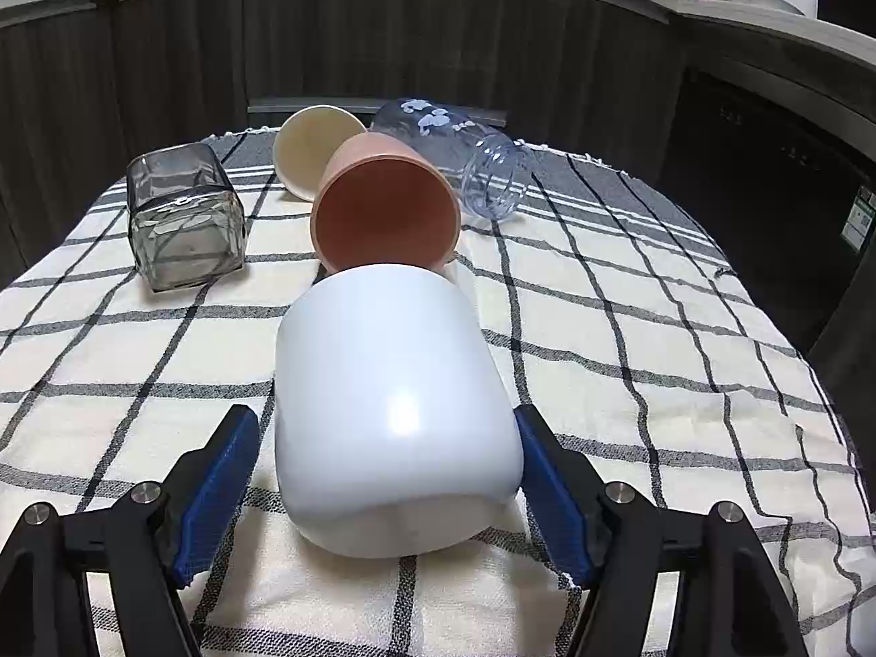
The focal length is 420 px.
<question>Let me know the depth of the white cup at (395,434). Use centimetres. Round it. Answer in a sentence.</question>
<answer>Relative to the camera, the white cup at (395,434) sits at a depth of 8 cm.</answer>
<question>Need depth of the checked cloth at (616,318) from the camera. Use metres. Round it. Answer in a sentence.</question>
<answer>From the lens, the checked cloth at (616,318) is about 0.21 m away.</answer>
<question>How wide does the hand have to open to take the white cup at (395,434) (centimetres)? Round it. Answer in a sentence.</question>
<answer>A grasp on the white cup at (395,434) requires a jaw opening of about 6 cm.</answer>
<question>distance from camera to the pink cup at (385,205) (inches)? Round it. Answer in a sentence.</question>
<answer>The distance from the camera to the pink cup at (385,205) is 9 in.</answer>
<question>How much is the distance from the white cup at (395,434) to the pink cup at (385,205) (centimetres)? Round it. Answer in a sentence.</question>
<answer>The pink cup at (385,205) lies at a distance from the white cup at (395,434) of about 16 cm.</answer>
